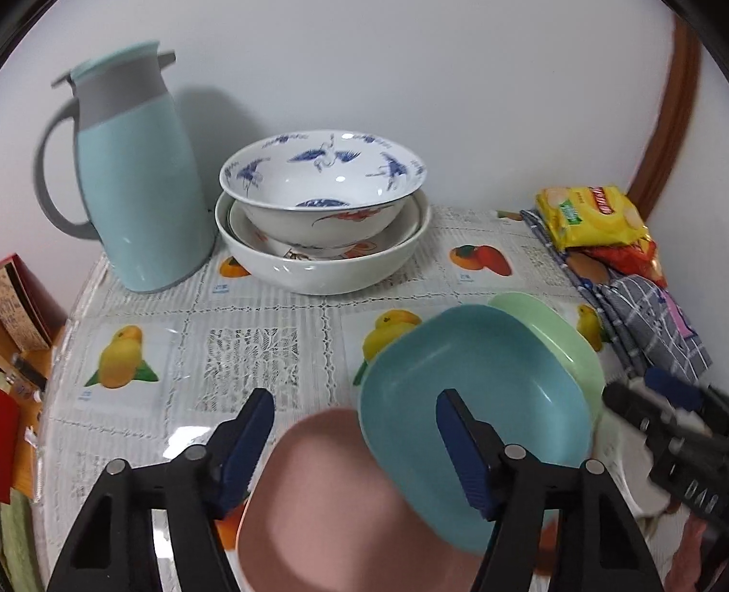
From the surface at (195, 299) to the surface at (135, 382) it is 0.096 m.
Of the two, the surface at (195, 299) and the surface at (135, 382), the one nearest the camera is the surface at (135, 382).
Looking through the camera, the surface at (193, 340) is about 0.214 m away.
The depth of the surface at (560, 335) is 0.235 m.
